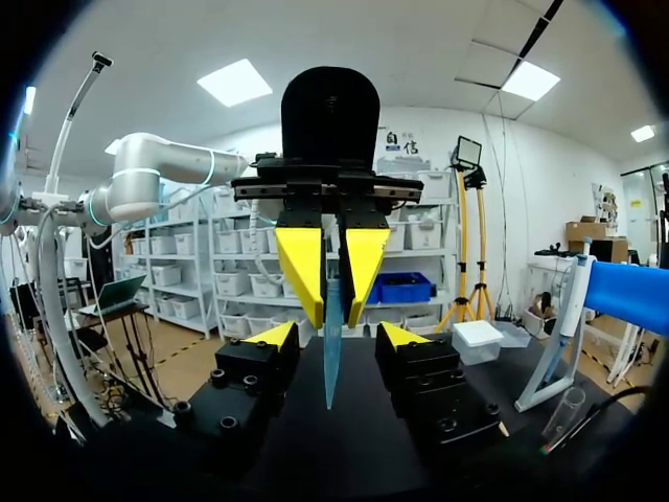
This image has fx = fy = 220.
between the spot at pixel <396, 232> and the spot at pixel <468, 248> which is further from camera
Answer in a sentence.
Of the spot at pixel <396, 232> and the spot at pixel <468, 248>, the one with the larger depth is the spot at pixel <468, 248>.
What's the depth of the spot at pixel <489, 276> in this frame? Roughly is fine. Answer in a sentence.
From the viewpoint of this photo, the spot at pixel <489, 276> is 2.0 m away.
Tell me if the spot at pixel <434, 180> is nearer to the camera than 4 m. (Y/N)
Y
